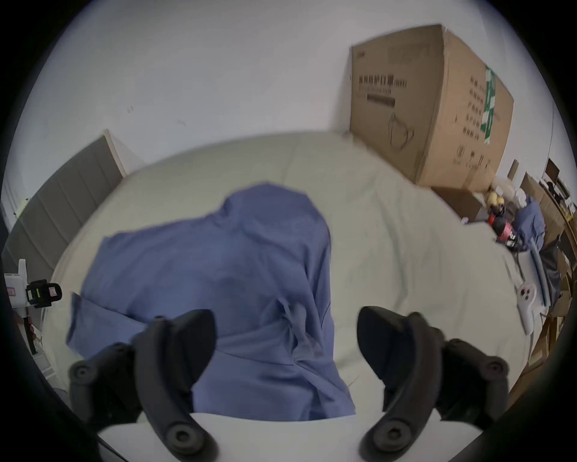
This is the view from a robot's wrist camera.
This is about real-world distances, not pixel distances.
<question>How far is it from the spot at pixel [220, 139] over to the spot at pixel [238, 162]? Reply in plain English.</question>
<answer>My estimate is 436 millimeters.</answer>
<question>Is the spot at pixel [238, 162] in excess of 400 millimeters from the lens?</question>
<answer>yes</answer>
<question>Is the spot at pixel [255, 244] out past 380 millimeters from the camera?</question>
<answer>no</answer>
